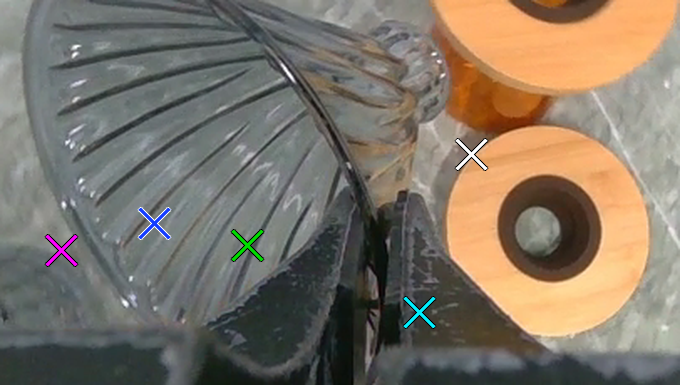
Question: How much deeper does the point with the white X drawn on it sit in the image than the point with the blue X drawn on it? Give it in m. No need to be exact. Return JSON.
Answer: {"value_m": 0.24}

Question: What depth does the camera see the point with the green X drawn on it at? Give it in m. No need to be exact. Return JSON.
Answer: {"value_m": 0.18}

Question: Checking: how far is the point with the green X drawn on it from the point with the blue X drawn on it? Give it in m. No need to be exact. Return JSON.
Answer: {"value_m": 0.02}

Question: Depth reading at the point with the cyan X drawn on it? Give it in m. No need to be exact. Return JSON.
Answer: {"value_m": 0.09}

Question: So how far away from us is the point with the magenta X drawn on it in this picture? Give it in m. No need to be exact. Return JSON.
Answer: {"value_m": 0.43}

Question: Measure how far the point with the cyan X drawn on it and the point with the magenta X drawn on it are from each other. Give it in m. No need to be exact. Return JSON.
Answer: {"value_m": 0.38}

